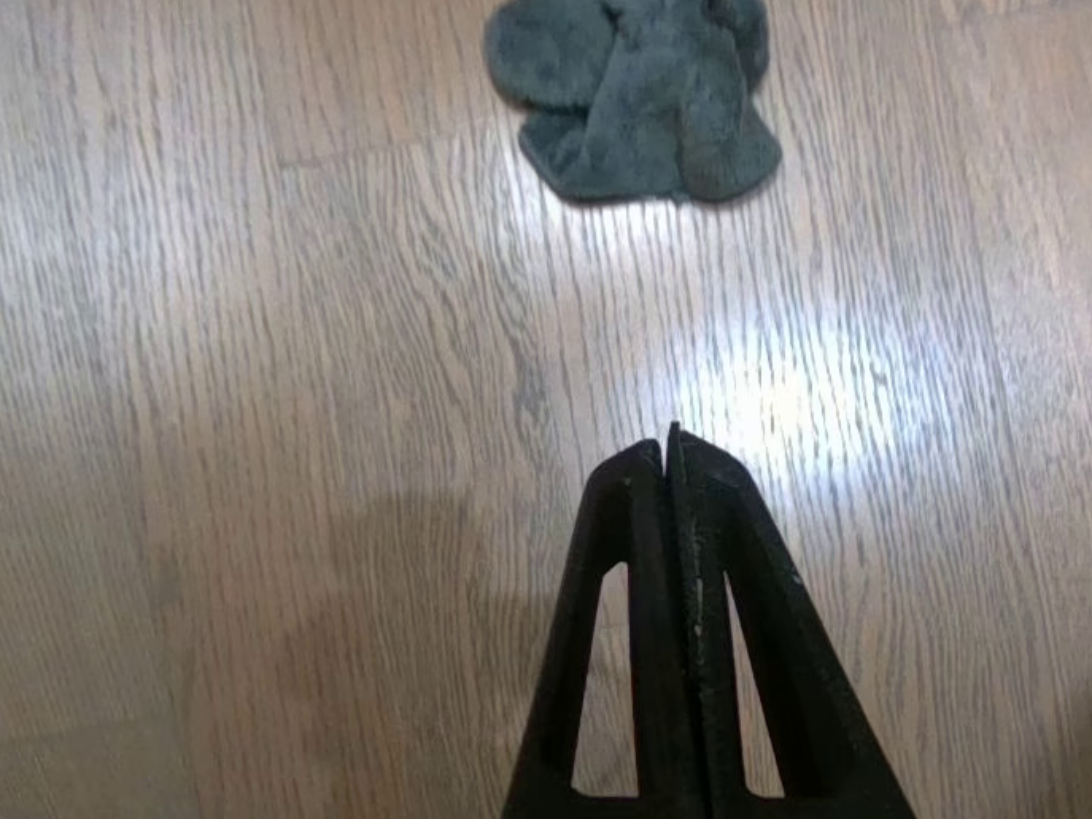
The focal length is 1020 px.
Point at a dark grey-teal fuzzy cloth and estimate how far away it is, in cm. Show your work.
Pixel: (625, 46)
Opposite edges: (499, 89), (767, 63)
Apparent size = √((767 − 499)² + (89 − 63)²) = 269 px
Real size ≈ 14.8 cm
Depth = focal length × real size / apparent size = 1020 × 14.8 / 269 = 56.1 cm
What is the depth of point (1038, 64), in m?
0.574
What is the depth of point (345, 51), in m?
0.584
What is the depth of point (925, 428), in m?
0.578
